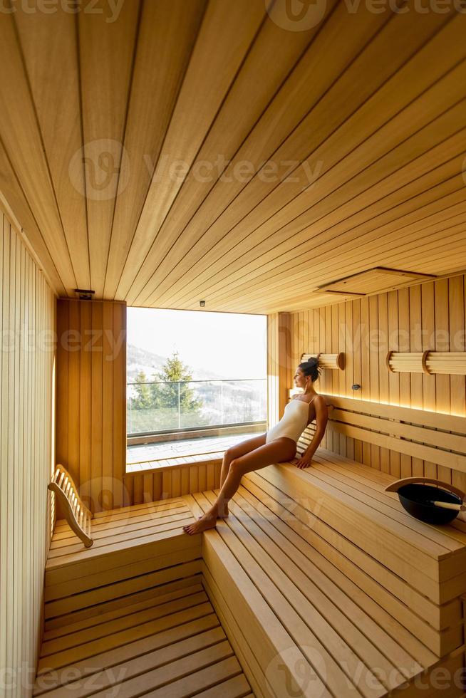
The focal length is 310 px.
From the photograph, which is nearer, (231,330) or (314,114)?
(314,114)

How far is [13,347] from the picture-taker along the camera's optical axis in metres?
1.26

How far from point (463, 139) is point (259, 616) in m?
2.19

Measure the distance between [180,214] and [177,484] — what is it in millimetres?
2762

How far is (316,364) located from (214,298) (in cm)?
125

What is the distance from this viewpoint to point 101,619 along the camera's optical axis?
2.19m

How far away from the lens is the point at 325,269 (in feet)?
6.91

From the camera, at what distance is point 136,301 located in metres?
3.19

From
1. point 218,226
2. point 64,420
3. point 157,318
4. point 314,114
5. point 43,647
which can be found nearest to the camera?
point 314,114

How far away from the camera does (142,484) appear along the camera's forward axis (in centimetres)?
311

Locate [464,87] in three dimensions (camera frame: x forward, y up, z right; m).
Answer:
(0.66, 0.55, 0.49)

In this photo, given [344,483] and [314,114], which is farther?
[344,483]

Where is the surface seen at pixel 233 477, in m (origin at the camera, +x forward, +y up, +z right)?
(2.58, -1.06, 0.00)

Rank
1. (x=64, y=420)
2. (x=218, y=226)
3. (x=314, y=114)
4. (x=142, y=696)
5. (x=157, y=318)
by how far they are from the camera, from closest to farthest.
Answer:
(x=314, y=114) < (x=218, y=226) < (x=142, y=696) < (x=64, y=420) < (x=157, y=318)

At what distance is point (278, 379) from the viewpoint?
13.0 feet

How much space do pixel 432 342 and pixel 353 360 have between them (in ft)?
2.63

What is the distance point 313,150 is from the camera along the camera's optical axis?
2.88 ft

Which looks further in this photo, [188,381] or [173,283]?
[188,381]

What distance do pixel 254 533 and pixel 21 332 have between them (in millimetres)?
2137

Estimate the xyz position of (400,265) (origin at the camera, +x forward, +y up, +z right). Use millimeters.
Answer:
(2043, 548, 1098)

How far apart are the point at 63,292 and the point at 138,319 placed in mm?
3692

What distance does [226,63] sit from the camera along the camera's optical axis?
61cm

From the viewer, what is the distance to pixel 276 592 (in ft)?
5.95
